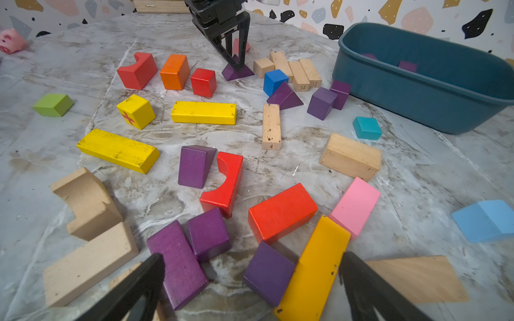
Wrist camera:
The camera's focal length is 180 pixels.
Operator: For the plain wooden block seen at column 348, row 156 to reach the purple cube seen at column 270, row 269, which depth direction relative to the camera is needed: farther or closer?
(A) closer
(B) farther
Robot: A
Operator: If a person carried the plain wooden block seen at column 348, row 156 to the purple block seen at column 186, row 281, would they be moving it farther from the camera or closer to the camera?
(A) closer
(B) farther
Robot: A
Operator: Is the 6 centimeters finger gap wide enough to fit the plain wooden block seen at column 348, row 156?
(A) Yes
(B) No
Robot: A
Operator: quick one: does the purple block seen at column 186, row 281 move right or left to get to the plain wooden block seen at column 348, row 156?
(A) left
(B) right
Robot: B
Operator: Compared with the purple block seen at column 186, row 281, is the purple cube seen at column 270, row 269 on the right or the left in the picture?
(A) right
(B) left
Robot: A
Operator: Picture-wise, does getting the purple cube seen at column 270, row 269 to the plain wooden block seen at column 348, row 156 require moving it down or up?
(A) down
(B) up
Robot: B
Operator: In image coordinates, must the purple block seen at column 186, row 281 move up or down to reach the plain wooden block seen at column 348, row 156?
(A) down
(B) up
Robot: B
